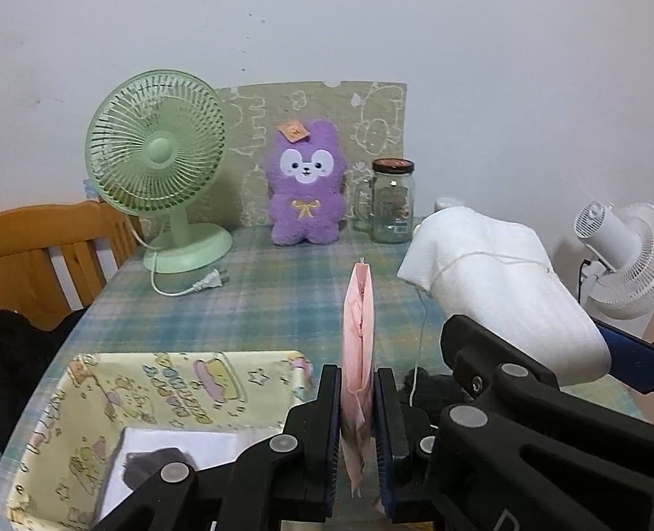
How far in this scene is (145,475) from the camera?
0.190 m

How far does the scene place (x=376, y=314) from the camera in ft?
1.416

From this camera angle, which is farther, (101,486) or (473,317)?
(101,486)

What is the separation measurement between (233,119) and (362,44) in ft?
0.900

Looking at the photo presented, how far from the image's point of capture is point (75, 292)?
2.388ft

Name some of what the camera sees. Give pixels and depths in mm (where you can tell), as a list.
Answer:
- small grey pouch (149, 462): 201 mm
- green fan (160, 171): 432 mm
- yellow patterned box (121, 399): 247 mm
- flat pink tissue pack (358, 342)
- purple plush rabbit (304, 193): 577 mm
- wooden chair (24, 256)

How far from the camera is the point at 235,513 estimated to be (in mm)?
50

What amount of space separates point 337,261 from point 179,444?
0.371m

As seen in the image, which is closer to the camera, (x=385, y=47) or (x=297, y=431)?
(x=297, y=431)

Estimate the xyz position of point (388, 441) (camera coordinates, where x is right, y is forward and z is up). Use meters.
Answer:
(0.013, 0.070, -0.039)

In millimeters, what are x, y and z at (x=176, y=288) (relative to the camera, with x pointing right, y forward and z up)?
(-231, 503, -32)

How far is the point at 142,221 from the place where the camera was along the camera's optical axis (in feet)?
2.222

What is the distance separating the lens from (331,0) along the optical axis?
502 millimetres

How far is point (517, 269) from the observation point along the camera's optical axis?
0.409ft

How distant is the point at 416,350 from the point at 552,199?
0.609 metres

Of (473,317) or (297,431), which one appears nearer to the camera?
(297,431)

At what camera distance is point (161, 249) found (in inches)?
22.79

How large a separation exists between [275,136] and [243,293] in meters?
0.301
